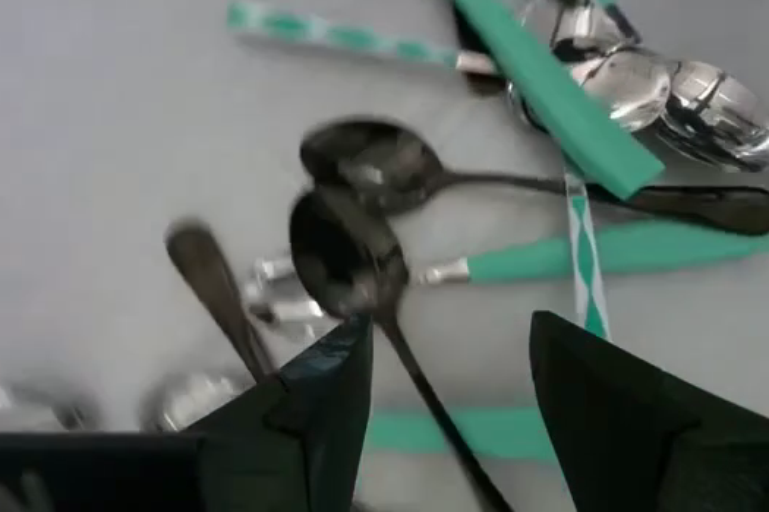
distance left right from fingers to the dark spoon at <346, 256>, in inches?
About 1.2 in to the left, I think.
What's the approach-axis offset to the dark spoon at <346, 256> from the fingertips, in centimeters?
Roughly 6.4 cm ahead of the tips.
